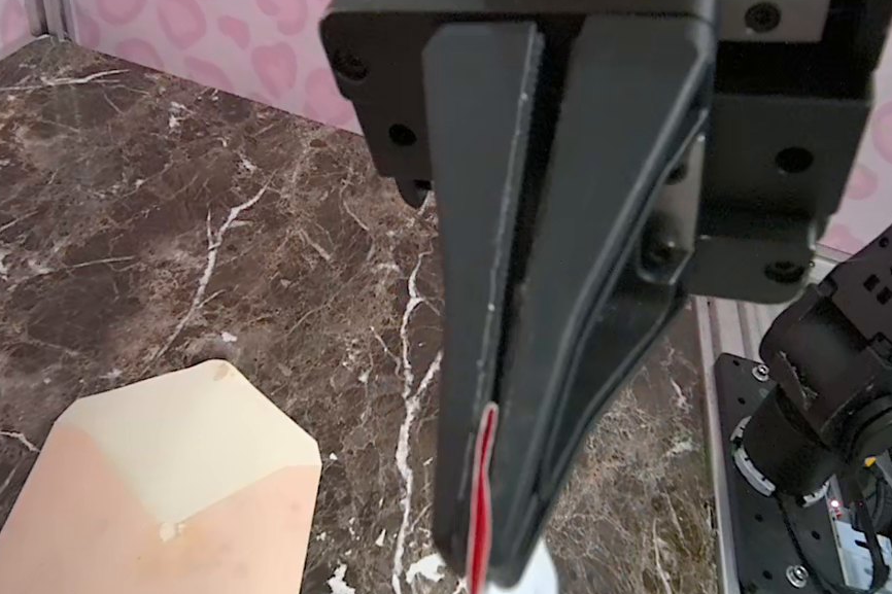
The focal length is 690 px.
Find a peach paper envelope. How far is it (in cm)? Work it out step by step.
Position in the image: (152, 539)
Edges: (24, 487), (311, 517)
Size in pixels = sqrt((311 - 24)^2 + (517 - 487)^2) = 289 px
Real size ≈ 16.0 cm
Distance from the camera = focal length * real size / size in pixels = 690 * 16.0 / 289 = 38.2 cm
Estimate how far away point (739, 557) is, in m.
0.450
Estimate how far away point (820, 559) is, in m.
0.459
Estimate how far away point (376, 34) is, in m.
0.130
